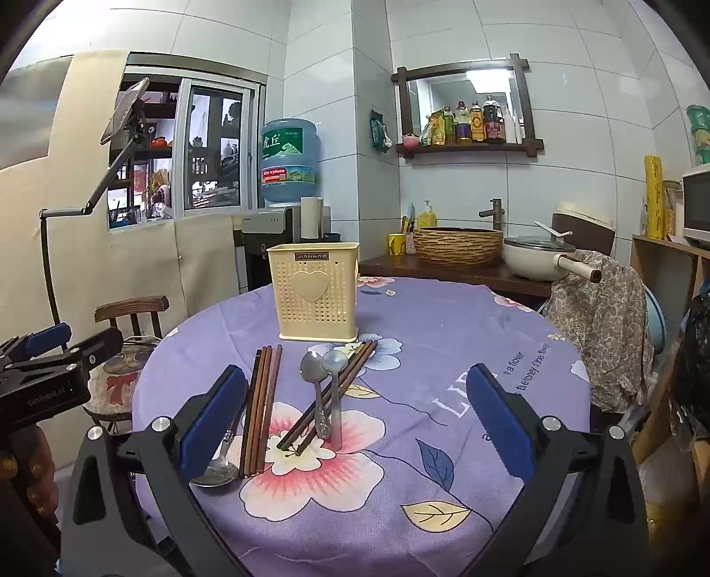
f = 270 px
Which sits in front relative to the camera, the spot at (x=304, y=148) or the spot at (x=245, y=347)?
the spot at (x=245, y=347)

how far apart the cream holder at pixel (x=313, y=291) and the spot at (x=333, y=402)
about 189 millimeters

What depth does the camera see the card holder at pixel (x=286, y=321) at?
not in frame

